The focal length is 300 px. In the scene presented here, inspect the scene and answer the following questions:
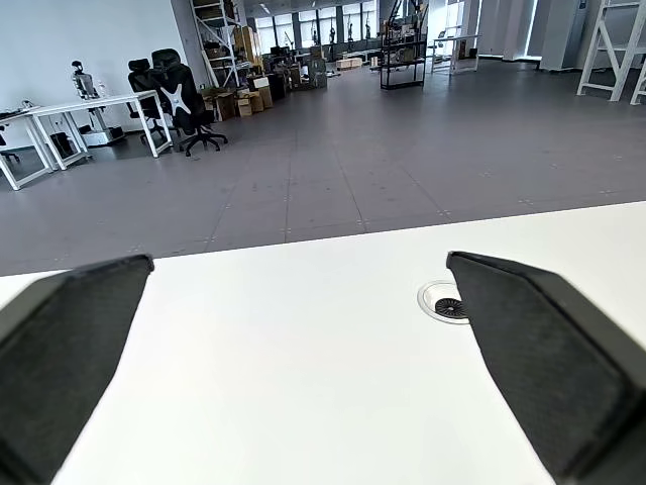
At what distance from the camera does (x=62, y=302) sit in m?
0.06

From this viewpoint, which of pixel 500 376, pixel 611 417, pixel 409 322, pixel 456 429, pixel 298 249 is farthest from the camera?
pixel 298 249

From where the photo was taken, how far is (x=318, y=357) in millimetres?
283

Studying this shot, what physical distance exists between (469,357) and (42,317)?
0.28m

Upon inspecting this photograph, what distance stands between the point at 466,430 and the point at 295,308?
0.644ft

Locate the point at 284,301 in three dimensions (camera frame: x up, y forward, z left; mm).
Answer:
(-52, 357, 46)

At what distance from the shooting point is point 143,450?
23.0cm

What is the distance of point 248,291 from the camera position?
38.4 centimetres

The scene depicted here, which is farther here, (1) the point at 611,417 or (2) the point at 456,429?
(2) the point at 456,429

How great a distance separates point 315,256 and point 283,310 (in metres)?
0.12

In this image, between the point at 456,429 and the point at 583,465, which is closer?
the point at 583,465

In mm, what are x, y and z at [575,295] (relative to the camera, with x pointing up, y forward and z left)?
(-7, 59, -49)

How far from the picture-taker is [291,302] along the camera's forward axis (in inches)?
13.92

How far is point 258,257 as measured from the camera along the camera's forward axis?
1.487 ft

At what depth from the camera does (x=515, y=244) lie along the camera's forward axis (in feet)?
1.32

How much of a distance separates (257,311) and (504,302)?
0.30m

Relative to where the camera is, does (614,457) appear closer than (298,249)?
Yes

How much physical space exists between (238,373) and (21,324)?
24.7cm

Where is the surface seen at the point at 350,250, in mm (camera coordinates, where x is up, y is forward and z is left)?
(11, 437, -40)

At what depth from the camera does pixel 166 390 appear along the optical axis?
10.78 inches

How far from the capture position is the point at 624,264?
341mm

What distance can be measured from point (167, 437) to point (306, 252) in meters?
0.27

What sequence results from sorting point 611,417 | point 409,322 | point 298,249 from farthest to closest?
1. point 298,249
2. point 409,322
3. point 611,417
